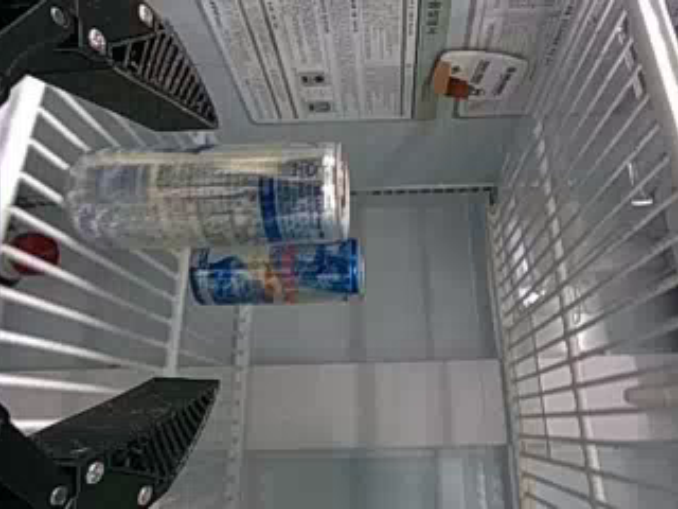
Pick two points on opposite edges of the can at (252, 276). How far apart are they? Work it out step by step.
Actual size ≈ 13.3 cm
Opposite edges: (189, 280), (363, 269)
Size in pixels = √((363 - 189)² + (280 - 269)²) = 174 px
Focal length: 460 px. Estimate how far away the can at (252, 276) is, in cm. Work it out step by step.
Distance = focal length × actual size / size in pixels = 460 × 13.3 / 174 = 35.2 cm
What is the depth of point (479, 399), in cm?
46.7
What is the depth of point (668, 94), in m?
0.186
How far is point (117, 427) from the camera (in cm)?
13.0
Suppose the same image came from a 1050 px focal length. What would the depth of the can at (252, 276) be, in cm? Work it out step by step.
Distance = focal length × actual size / size in pixels = 1050 × 13.3 / 174 = 80.3 cm
